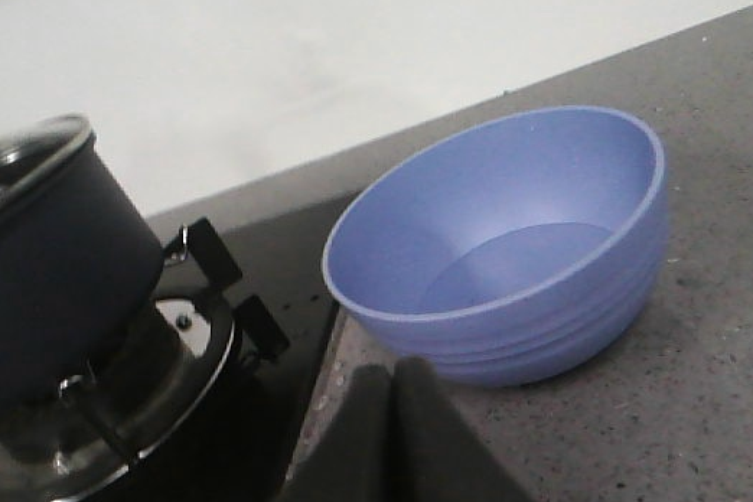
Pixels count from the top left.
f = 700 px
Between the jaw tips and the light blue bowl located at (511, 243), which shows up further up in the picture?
The light blue bowl located at (511, 243)
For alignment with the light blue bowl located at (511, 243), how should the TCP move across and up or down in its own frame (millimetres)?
right by 61; down by 64
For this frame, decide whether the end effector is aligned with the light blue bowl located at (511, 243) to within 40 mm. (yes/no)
No
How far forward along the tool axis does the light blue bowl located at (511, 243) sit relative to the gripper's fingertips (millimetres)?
230
